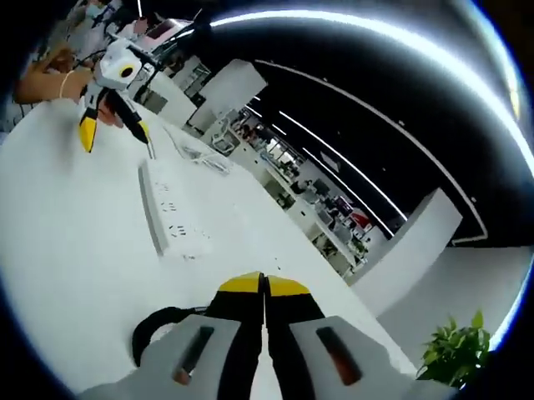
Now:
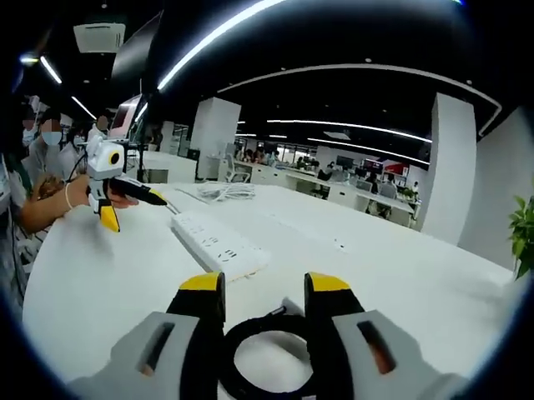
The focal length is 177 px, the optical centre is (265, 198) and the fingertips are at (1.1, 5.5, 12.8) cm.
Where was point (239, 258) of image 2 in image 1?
[186, 239]
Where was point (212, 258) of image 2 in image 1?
[163, 227]
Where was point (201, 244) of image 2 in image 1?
[159, 206]
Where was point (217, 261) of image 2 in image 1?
[166, 232]
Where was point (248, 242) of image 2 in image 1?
[200, 225]
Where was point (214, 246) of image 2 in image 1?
[170, 214]
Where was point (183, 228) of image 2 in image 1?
[149, 178]
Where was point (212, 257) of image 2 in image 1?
[163, 225]
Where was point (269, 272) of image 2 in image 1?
[206, 262]
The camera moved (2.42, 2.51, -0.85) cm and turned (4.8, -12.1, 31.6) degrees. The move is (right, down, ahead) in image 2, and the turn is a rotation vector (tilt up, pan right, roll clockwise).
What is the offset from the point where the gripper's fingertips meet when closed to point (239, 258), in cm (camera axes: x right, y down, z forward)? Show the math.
In image 1: (186, 239)
Lens distortion: too large to triangulate
Depth ≈ 23.0 cm
Right of the camera ≈ -3.7 cm
Down from the camera ≈ 8.2 cm
Offset = (right, down, depth) - fingertips = (-3.7, 8.2, 23.0) - (1.1, 5.5, 12.8) = (-4.8, 2.7, 10.2) cm
Between the fingers? no
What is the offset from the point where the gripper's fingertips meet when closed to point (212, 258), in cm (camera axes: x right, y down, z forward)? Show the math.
In image 1: (163, 227)
Lens distortion: too large to triangulate
Depth ≈ 22.8 cm
Right of the camera ≈ -7.5 cm
Down from the camera ≈ 8.4 cm
Offset = (right, down, depth) - fingertips = (-7.5, 8.4, 22.8) - (1.1, 5.5, 12.8) = (-8.6, 2.9, 10.0) cm
Between the fingers? no
